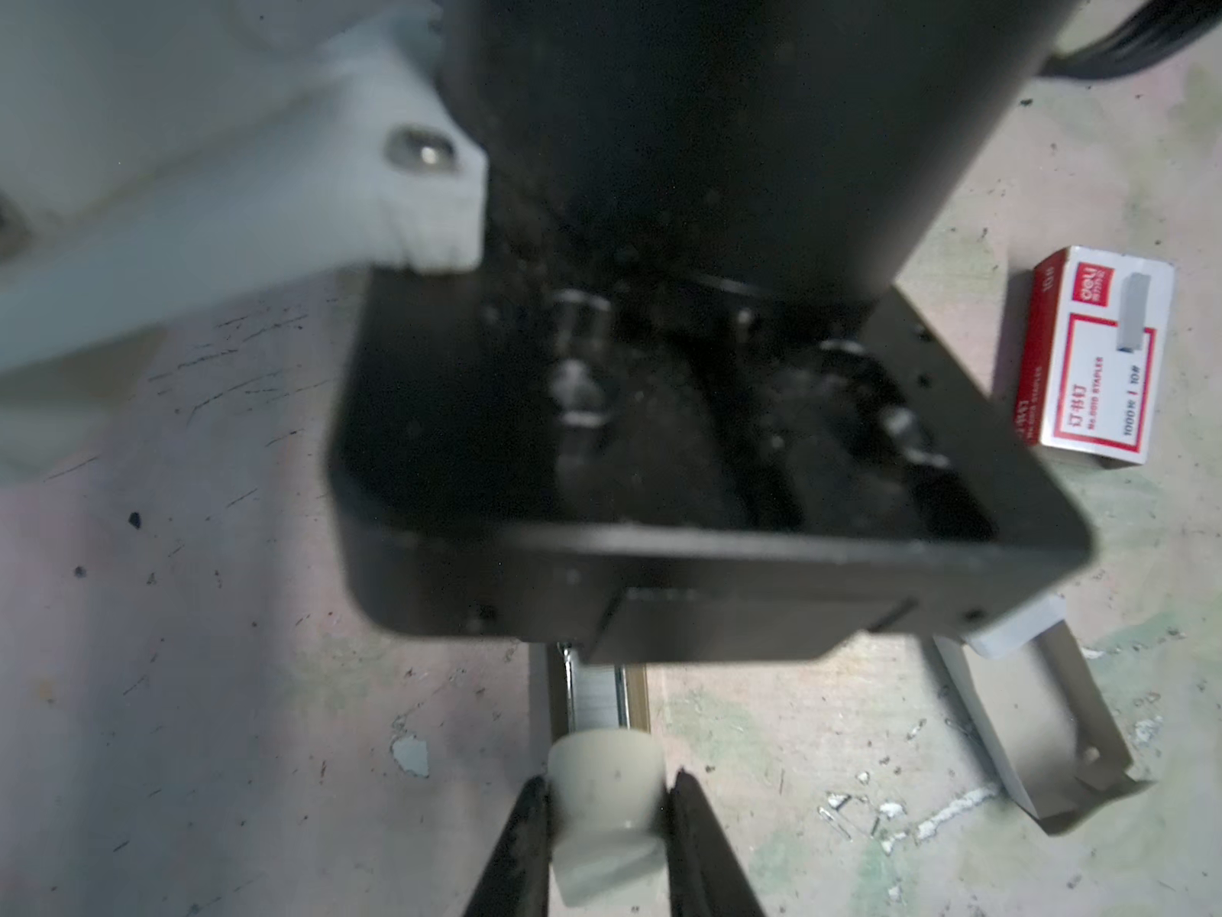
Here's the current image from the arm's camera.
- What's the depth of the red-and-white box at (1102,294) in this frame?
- 5.5 inches
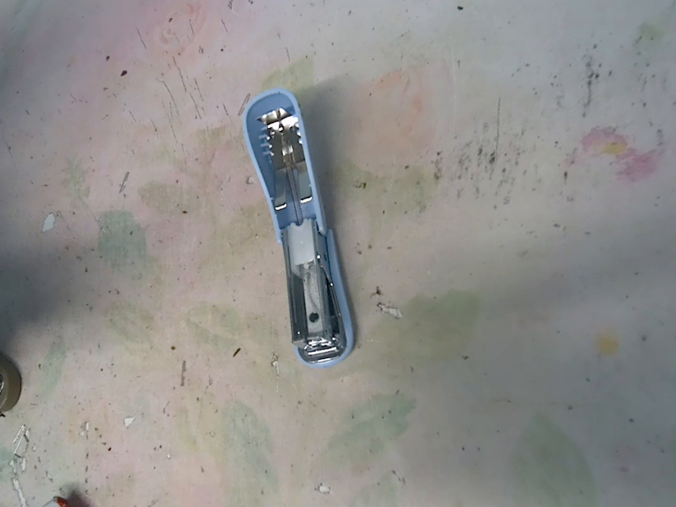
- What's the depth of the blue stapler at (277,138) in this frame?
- 7.7 inches
